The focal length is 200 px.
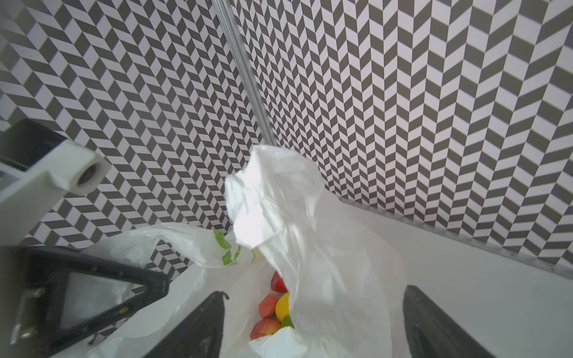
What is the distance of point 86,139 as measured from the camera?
1.388 feet

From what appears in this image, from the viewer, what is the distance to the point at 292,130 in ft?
2.080

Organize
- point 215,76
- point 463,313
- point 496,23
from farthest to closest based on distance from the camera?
point 215,76 → point 463,313 → point 496,23

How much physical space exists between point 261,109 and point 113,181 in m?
0.443

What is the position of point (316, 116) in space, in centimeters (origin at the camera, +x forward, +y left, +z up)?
(52.9, -6.9, 16.0)

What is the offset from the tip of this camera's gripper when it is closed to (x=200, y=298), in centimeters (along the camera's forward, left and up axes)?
(34.2, 20.1, -18.6)

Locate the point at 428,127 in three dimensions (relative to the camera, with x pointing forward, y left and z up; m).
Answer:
(0.368, -0.253, 0.093)

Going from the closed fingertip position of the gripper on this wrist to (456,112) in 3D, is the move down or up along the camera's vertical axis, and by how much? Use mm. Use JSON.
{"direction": "up", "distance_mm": 158}

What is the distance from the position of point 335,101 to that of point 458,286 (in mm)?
412

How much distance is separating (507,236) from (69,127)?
87.2cm

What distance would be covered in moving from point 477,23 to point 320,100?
0.285 meters

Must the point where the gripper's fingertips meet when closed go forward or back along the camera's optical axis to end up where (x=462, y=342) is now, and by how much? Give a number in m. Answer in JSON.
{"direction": "back", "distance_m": 0.035}

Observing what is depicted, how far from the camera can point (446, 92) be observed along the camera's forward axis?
1.067 feet

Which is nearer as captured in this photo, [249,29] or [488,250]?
[488,250]

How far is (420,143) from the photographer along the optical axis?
39.2 cm

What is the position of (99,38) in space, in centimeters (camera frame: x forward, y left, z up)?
(39.8, 38.1, 26.6)

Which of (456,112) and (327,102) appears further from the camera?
(327,102)

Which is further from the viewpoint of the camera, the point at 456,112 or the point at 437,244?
the point at 437,244

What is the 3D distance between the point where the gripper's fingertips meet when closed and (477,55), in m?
0.386

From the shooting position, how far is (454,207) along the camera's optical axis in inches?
16.22

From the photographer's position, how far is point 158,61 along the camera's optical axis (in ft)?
1.564

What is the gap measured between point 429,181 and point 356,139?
0.173m

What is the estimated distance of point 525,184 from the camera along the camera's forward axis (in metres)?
0.318

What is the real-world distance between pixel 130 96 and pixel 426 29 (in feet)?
1.939

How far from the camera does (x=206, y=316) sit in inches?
3.07

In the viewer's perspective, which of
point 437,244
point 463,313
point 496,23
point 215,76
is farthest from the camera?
point 215,76

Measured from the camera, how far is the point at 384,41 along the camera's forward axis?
1.128 ft
